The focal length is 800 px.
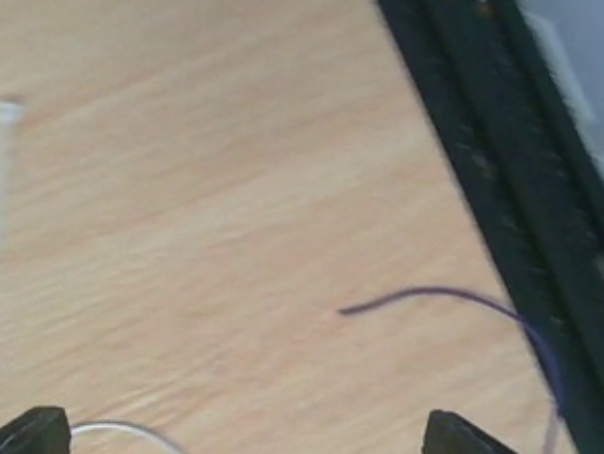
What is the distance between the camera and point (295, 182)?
33.5 cm

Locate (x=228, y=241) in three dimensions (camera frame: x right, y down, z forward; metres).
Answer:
(-0.033, 0.006, 0.330)

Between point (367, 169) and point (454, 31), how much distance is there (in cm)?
7.8

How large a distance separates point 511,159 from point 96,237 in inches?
7.19

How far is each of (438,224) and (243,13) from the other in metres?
0.121

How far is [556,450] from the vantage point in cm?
31.8

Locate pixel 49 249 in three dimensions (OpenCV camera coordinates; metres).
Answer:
(-0.108, 0.009, 0.329)

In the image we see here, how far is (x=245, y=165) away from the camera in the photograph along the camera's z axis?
1.101 feet

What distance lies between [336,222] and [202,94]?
0.078 metres

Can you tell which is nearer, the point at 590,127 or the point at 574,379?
the point at 574,379

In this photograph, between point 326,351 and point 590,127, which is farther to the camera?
point 590,127

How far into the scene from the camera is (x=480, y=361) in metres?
0.324

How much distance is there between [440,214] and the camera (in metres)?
0.333

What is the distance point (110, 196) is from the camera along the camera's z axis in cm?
33.3

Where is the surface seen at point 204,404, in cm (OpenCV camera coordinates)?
(-4.3, 7.2, 32.0)

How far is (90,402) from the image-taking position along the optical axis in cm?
31.9

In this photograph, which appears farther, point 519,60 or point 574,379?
point 519,60

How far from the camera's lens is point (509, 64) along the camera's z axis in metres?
0.373

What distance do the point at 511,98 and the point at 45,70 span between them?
20.5cm

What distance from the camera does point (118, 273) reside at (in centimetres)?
32.8

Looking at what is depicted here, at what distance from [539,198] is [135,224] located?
0.579 ft
